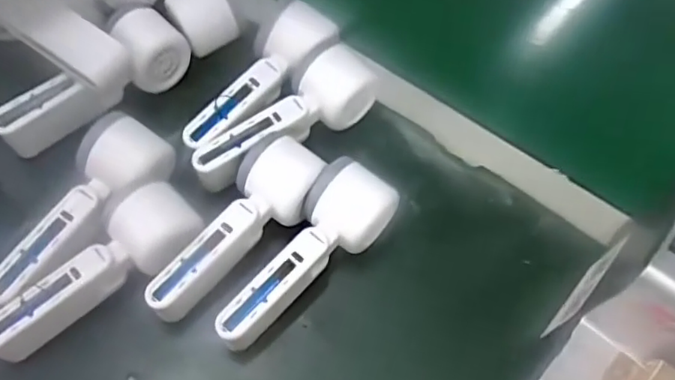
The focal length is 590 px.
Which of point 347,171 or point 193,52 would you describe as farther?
point 193,52

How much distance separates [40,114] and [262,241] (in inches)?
7.77

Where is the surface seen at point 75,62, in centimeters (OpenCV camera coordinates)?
(-20.4, -9.7, 45.9)

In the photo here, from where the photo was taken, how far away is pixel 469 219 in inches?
19.05

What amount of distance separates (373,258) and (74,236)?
0.728 ft

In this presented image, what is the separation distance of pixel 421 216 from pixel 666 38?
0.581 m

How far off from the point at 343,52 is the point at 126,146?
0.186m

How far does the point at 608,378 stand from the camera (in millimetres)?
345

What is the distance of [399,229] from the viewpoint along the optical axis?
47.2 cm

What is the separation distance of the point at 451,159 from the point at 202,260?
0.223m

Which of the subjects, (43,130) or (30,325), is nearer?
(30,325)

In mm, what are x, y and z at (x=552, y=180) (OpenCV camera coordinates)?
(178, -6, 503)

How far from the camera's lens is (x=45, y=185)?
51.0 centimetres

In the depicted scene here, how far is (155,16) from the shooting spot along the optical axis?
50.6 cm

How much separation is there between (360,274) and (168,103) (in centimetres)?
22.8

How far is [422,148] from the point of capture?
1.655 feet

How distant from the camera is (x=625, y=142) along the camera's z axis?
2.947 feet

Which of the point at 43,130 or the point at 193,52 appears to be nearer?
the point at 43,130

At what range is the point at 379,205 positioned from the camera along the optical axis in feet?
1.409

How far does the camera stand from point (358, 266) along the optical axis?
1.501 feet

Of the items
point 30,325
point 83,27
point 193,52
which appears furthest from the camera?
point 193,52

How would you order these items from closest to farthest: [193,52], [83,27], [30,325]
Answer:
[30,325] → [83,27] → [193,52]

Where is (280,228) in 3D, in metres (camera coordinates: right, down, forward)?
(-0.045, 0.031, 0.457)
